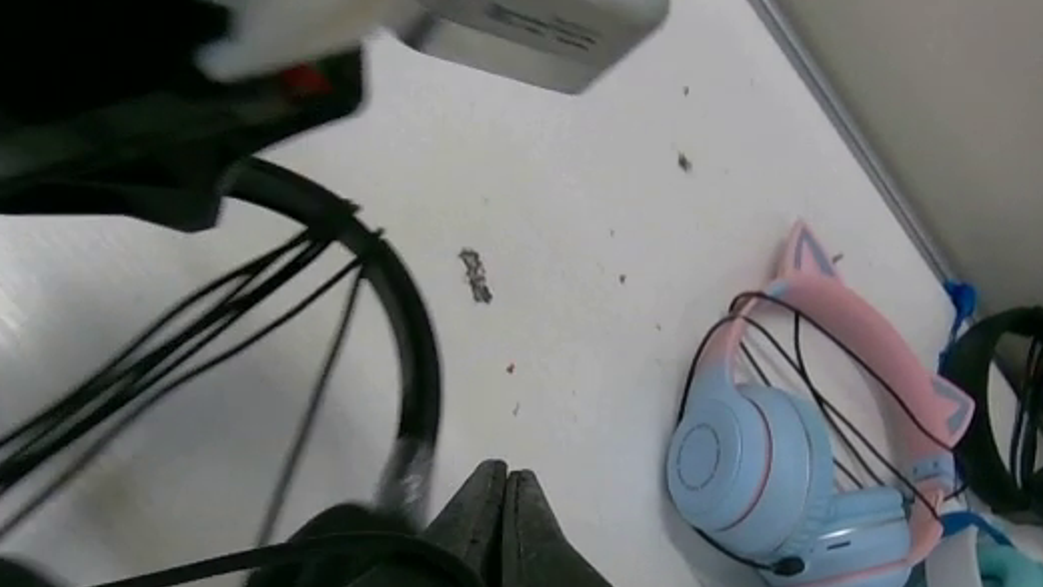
Camera distance of the headphones near [749, 451], in cm? No need to be exact. Reply in plain English. -> The depth is 36 cm.
width of the headphones near [749, 451], in cm? No need to be exact. Reply in plain English. -> It measures about 18 cm.
